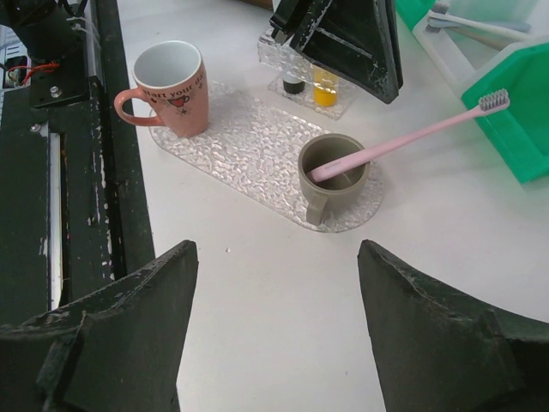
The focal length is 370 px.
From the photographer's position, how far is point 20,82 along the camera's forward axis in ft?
1.598

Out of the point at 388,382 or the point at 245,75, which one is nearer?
the point at 388,382

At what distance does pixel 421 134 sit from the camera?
11.81 inches

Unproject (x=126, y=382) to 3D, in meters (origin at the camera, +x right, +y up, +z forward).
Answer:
(-0.032, -0.038, 0.080)

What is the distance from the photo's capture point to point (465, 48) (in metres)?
0.449

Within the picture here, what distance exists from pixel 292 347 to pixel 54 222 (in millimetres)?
273

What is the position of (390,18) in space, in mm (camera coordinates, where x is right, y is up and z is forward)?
(78, 126, 245)

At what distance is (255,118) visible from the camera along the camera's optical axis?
442mm

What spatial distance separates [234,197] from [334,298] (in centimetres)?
14.5

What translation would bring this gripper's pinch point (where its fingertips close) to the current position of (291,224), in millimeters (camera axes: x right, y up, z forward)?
(16, -2, 225)

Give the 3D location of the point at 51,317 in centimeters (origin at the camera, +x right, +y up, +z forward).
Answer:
(-4.7, -2.3, 7.8)

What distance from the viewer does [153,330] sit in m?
0.096

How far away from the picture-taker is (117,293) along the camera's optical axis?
9.1cm

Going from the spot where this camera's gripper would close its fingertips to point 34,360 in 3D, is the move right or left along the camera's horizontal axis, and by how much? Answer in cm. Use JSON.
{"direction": "left", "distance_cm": 3.4}

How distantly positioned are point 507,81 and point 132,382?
1.507 ft

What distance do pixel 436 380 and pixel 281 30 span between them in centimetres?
22.9

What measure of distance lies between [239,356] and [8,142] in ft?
1.212

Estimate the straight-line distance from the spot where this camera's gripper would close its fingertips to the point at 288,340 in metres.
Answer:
0.199

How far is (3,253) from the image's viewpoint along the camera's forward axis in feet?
1.210

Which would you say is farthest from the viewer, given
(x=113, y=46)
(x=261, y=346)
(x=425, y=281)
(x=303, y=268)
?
(x=113, y=46)

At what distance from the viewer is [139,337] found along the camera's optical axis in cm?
8.7

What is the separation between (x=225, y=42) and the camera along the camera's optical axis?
512 mm

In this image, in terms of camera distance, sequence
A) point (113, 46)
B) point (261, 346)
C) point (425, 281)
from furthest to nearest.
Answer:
point (113, 46)
point (261, 346)
point (425, 281)

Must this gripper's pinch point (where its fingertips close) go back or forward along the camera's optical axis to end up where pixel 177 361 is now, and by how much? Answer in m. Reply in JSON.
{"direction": "back", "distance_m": 0.027}

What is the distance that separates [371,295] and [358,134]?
0.326m

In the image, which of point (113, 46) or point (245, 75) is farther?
point (113, 46)

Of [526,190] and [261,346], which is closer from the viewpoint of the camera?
[261,346]
